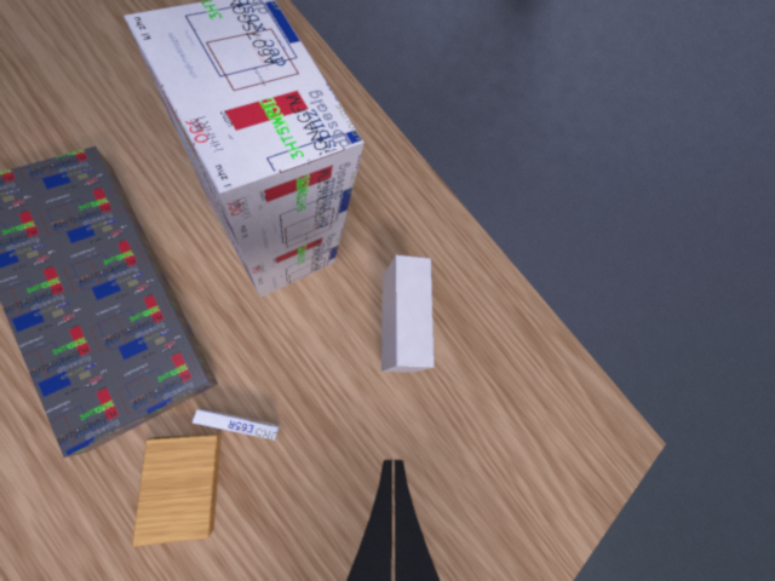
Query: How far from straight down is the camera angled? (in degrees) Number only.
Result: 21
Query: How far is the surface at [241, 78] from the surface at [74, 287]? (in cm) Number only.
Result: 21.7
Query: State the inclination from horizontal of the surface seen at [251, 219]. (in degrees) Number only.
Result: 90
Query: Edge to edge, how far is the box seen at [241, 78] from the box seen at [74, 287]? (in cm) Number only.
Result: 6.3
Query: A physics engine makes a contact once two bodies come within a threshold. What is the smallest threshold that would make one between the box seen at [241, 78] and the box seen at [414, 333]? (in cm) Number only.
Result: 5.1
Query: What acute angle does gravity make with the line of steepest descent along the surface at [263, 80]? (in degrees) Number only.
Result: 90
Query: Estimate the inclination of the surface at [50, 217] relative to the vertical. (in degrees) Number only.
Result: 90
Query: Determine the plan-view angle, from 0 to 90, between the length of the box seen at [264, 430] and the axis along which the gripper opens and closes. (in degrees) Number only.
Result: 12
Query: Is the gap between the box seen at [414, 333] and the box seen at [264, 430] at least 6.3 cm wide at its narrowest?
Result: yep
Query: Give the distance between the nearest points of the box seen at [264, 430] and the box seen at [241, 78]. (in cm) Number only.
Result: 10.4
